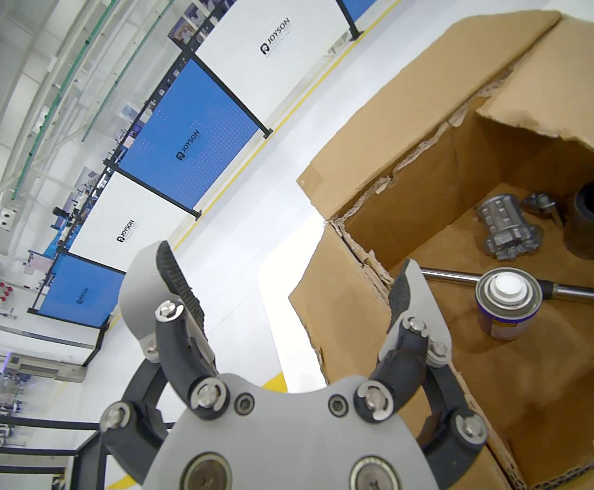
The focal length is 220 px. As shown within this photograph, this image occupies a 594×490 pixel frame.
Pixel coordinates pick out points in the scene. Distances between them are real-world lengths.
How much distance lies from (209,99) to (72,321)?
4063 mm

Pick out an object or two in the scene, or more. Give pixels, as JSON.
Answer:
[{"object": "white-capped blue can", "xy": [505, 303]}]

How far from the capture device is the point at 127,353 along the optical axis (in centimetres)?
262.6

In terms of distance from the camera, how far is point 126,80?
13.045ft

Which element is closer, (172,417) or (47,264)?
(172,417)

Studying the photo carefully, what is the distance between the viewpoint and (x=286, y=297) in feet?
1.48

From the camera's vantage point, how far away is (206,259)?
230.6 cm

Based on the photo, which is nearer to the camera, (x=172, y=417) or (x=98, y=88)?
(x=172, y=417)

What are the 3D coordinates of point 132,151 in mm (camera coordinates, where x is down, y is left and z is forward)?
(-1073, 1684, 2332)

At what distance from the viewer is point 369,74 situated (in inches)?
74.88

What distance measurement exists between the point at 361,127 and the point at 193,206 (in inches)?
119.08

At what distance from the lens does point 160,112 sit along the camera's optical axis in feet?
7.26

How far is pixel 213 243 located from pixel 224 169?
3.429 feet

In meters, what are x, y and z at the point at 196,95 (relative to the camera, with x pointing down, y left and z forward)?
(-1.597, 0.943, 2.227)

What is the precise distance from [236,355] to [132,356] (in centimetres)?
188.4

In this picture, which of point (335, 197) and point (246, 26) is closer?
point (335, 197)

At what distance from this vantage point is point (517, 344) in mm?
209

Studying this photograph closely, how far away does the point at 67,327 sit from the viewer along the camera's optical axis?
11.200 feet
